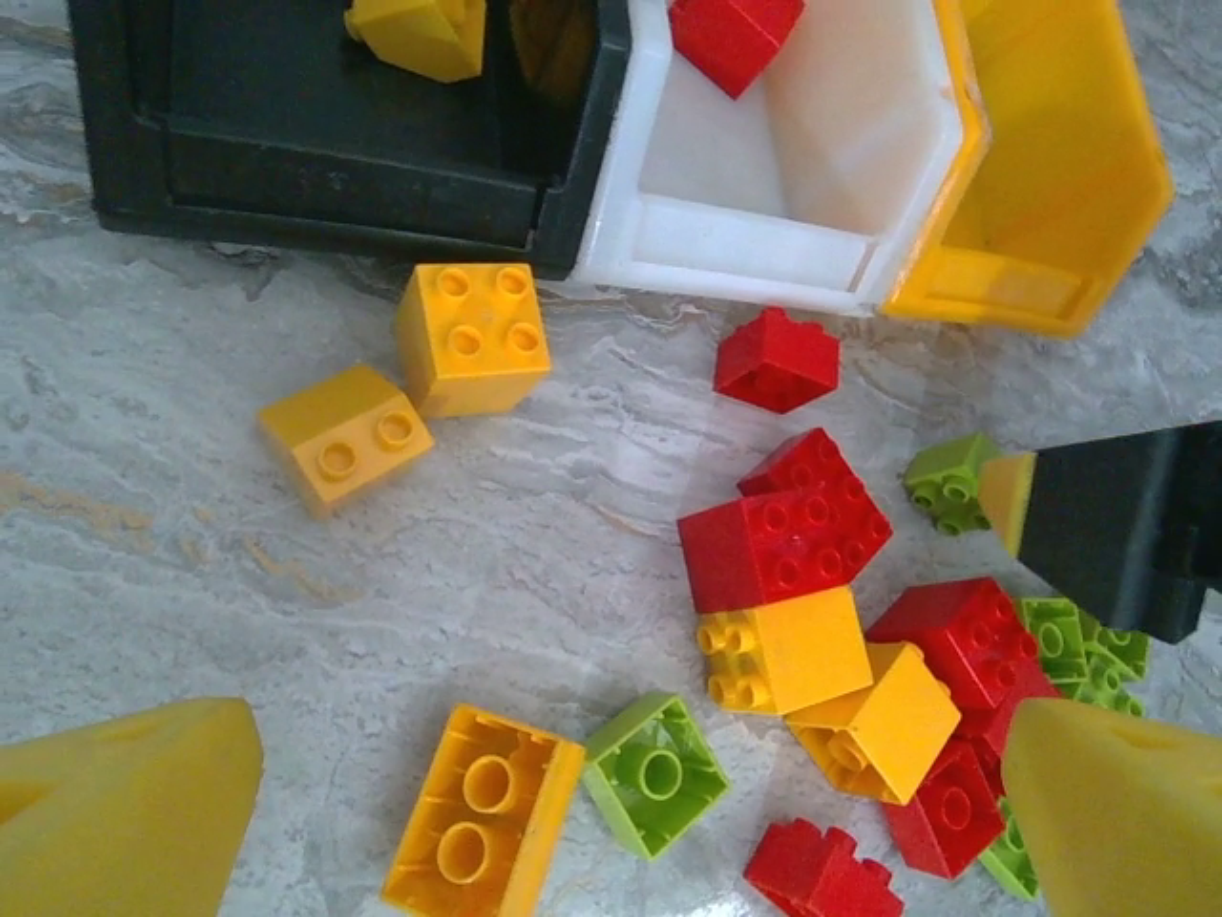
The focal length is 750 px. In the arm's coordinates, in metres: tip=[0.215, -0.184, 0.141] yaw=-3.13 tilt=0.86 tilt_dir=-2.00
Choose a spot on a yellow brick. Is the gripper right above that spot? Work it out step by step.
Yellow brick: pixel (783, 658)
Going straight down, the gripper lands at: (420, 718)
Gap right in the image ≈ 0.098 m
Gap up in the image ≈ 0.017 m
Image right, in the arm's axes = (cos(yaw), sin(yaw)) = (cos(-3.13), sin(-3.13)) = (-1.000, -0.012)
Image up, in the arm's axes = (-sin(yaw), cos(yaw)) = (0.012, -1.000)
Move = gap right × image right + gap up × image up = 0.098 × (-1.000, -0.012) + 0.017 × (0.012, -1.000) = (-0.098, -0.018) m
Target = tip + move = (0.215, -0.184) + (-0.098, -0.018) = (0.117, -0.202) m
Distance to move = √((-0.098)² + (-0.018)²) = 0.100 m
Lined up (within 0.02 m)? 0.100 ≥ 0.02, so no
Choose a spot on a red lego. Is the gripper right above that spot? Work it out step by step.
Red lego: pixel (778, 362)
Going straight down, the gripper lands at: (420, 718)
Gap right in the image ≈ 0.101 m
Gap up in the image ≈ 0.112 m
Image right, in the arm's axes = (cos(yaw), sin(yaw)) = (cos(-3.13), sin(-3.13)) = (-1.000, -0.012)
Image up, in the arm's axes = (-sin(yaw), cos(yaw)) = (0.012, -1.000)
Move = gap right × image right + gap up × image up = 0.101 × (-1.000, -0.012) + 0.112 × (0.012, -1.000) = (-0.100, -0.113) m
Target = tip + move = (0.215, -0.184) + (-0.100, -0.113) = (0.115, -0.297) m
Distance to move = √((-0.100)² + (-0.113)²) = 0.151 m
Lined up (within 0.02 m)? 0.151 ≥ 0.02, so no
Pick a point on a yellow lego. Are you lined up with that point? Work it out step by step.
Yellow lego: pixel (482, 835)
Going straight down, the gripper lands at: (420, 718)
Gap right in the image ≈ 0.011 m
Gap up in the image ≈ -0.026 m
Image right, in the arm's axes = (cos(yaw), sin(yaw)) = (cos(-3.13), sin(-3.13)) = (-1.000, -0.012)
Image up, in the arm's axes = (-sin(yaw), cos(yaw)) = (0.012, -1.000)
Move = gap right × image right + gap up × image up = 0.011 × (-1.000, -0.012) + (-0.026) × (0.012, -1.000) = (-0.011, 0.026) m
Target = tip + move = (0.215, -0.184) + (-0.011, 0.026) = (0.204, -0.158) m
Distance to move = √((-0.011)² + 0.026²) = 0.028 m
Lined up (within 0.02 m)? 0.028 ≥ 0.02, so no
